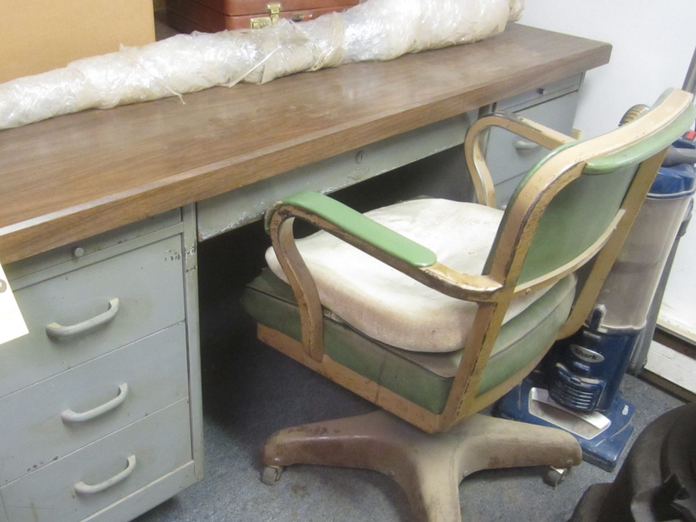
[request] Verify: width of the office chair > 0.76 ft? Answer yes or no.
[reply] Yes.
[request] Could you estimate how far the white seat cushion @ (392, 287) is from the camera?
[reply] ~4.8 ft.
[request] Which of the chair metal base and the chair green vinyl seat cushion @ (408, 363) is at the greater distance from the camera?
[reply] The chair metal base.
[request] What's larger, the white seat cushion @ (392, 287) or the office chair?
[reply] The office chair.
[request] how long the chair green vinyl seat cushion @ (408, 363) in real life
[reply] ~1.5 ft.
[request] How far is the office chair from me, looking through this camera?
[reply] ~4.5 ft.
